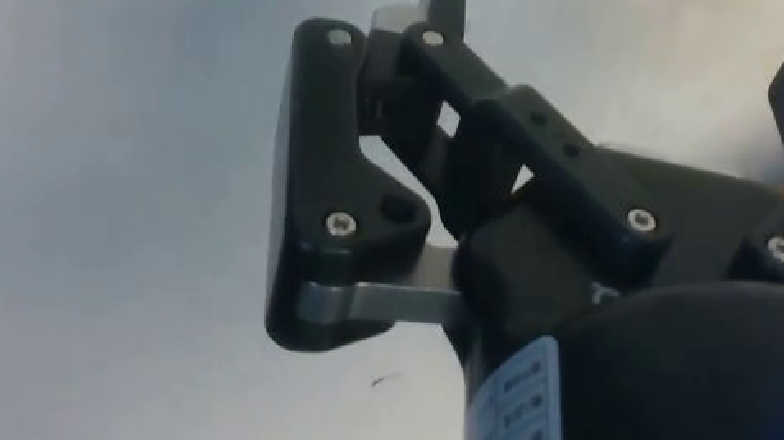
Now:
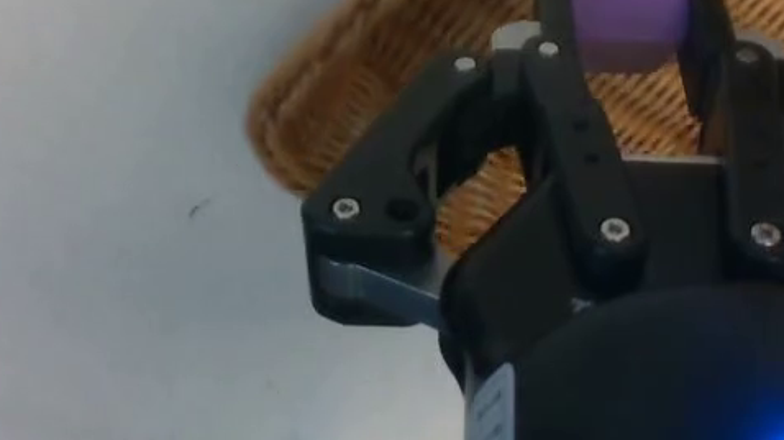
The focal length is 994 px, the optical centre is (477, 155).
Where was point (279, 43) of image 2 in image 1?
hidden
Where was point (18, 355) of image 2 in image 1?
out of view
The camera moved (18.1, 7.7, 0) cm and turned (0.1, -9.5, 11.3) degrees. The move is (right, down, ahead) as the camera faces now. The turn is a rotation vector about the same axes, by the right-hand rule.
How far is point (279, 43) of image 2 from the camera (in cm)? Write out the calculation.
Match in image 1: hidden, so can't triangulate
Estimated depth ≈ 39.7 cm
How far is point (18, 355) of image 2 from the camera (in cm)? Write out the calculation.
Match in image 1: out of view, so can't triangulate
Estimated depth ≈ 51.9 cm
